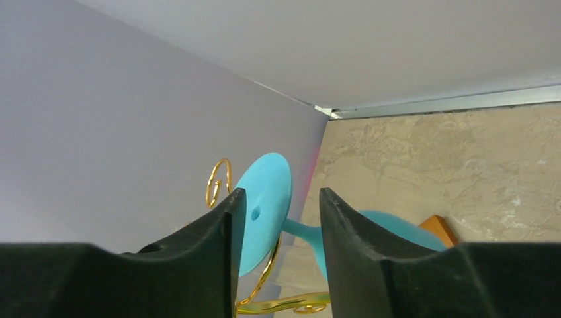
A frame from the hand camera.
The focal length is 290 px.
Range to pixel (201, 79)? The camera is 62.5 cm from pixel (201, 79).
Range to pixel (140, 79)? The camera is 57.0 cm from pixel (140, 79).
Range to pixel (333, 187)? The camera is 65.2 cm from pixel (333, 187).
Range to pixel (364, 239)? The camera is 8.1 cm from pixel (364, 239).
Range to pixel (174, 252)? The camera is 6.7 cm from pixel (174, 252).
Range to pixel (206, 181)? The camera is 64.8 cm from pixel (206, 181).
